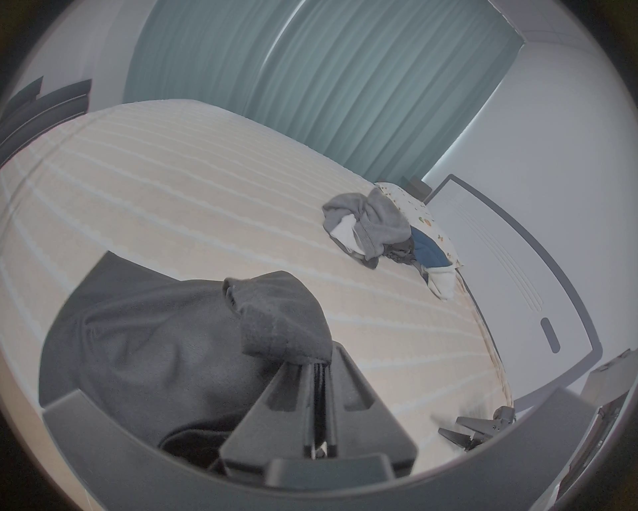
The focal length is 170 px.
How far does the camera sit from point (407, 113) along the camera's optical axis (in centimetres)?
105.3

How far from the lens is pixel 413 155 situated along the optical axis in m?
1.30

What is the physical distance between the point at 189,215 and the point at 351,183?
828mm

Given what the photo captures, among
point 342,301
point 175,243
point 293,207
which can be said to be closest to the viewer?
point 175,243

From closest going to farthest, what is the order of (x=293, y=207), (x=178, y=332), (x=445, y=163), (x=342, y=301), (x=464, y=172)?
(x=178, y=332) → (x=342, y=301) → (x=293, y=207) → (x=464, y=172) → (x=445, y=163)

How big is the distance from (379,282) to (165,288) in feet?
1.29

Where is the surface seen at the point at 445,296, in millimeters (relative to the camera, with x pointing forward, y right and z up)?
(490, 428, -136)

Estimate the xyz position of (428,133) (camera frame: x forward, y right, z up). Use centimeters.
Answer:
(114.0, 95.5, 105.6)

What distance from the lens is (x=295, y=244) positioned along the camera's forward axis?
0.33 meters

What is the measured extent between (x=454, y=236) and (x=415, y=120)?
1018 millimetres

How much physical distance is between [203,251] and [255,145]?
1.923 ft

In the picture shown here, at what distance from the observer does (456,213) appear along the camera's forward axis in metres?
0.94

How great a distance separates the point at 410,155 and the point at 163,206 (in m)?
1.75

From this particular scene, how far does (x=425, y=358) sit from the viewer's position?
0.973 feet

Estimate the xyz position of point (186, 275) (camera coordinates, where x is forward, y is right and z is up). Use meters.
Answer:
(0.187, -0.167, -0.025)

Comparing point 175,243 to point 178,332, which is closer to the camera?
point 178,332

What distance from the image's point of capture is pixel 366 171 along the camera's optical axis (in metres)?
1.46

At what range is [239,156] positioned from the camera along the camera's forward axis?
1.533 feet

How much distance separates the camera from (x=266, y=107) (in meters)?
1.09

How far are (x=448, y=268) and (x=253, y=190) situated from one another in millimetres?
612

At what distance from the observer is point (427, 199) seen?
1.24 m

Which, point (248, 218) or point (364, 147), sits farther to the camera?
point (364, 147)
